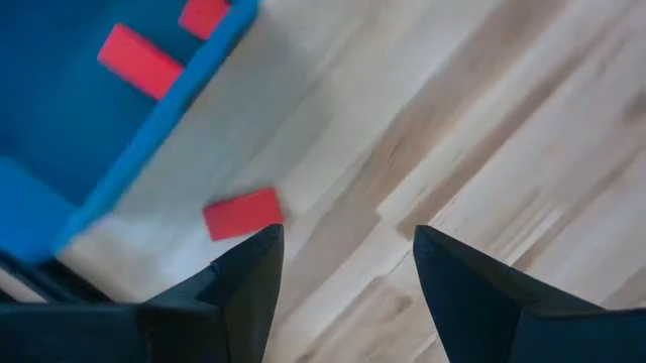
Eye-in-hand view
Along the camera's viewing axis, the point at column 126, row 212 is 28.2 cm out.
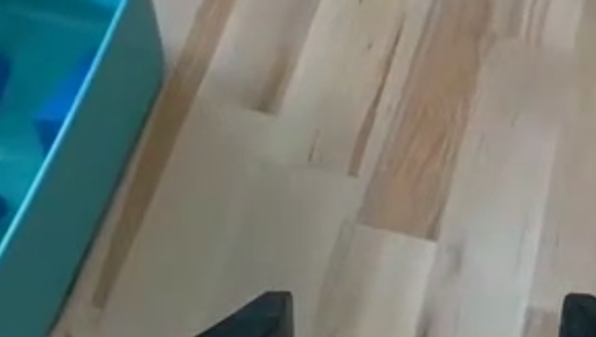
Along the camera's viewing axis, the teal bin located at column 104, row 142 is 29.3 cm out.
